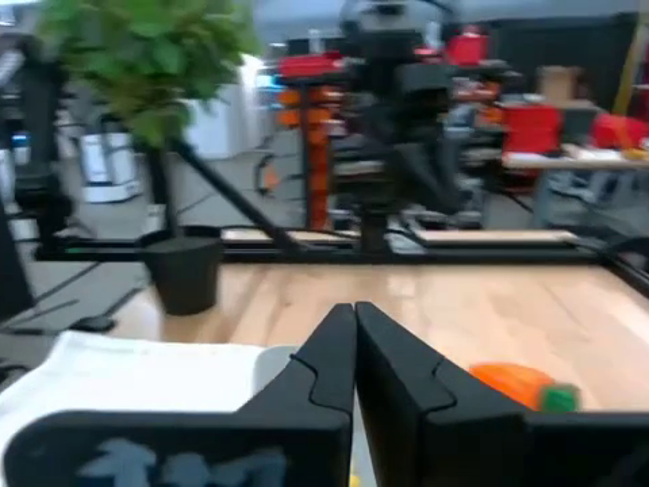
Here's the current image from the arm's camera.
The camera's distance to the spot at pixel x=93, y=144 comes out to 452.3 cm.
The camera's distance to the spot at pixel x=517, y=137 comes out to 254.1 cm.
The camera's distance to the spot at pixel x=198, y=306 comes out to 60.5 cm.
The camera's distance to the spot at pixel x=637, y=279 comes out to 66.6 cm.
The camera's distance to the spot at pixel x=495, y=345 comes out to 51.9 cm.
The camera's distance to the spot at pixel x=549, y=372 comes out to 46.7 cm.
